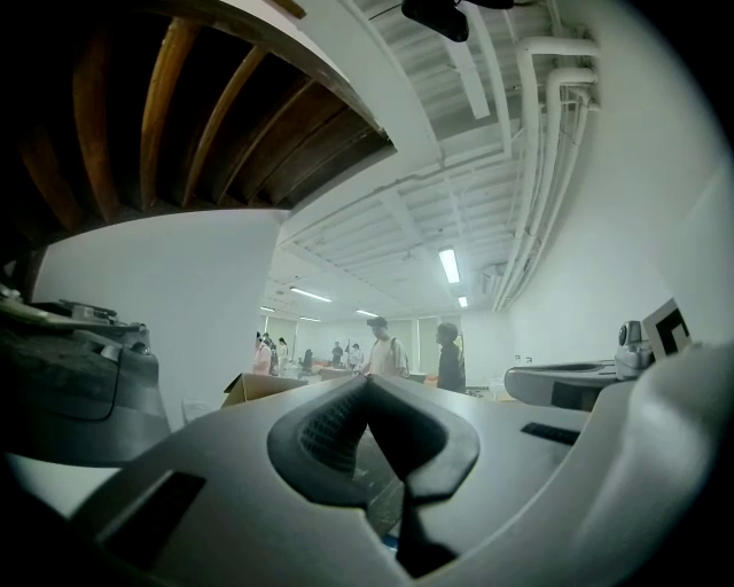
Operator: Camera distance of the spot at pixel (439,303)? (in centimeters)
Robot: 526.4 centimeters
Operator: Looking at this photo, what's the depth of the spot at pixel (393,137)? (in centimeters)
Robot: 91.6 centimeters
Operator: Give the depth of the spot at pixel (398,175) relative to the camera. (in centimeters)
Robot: 122.6 centimeters
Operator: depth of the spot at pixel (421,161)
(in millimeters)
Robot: 1076 millimeters
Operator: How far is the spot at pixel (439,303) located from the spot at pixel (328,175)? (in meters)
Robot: 4.934 meters
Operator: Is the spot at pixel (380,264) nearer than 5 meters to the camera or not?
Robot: yes
